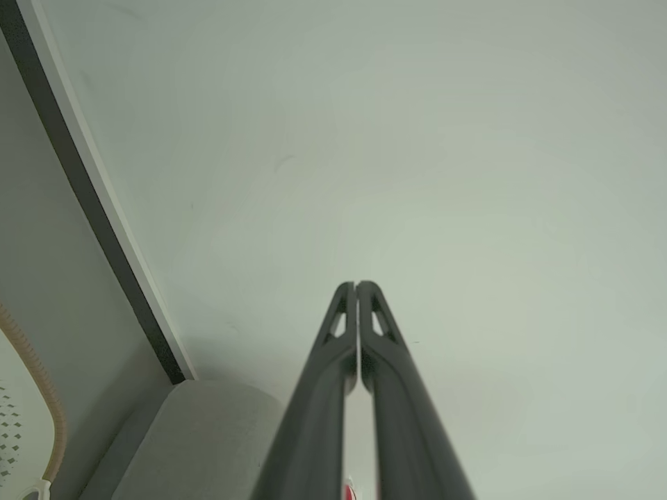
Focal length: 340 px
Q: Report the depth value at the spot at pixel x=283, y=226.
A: 61.7 cm
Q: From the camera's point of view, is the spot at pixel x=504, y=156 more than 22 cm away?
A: Yes
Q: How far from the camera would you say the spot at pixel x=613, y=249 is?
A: 58.0 cm
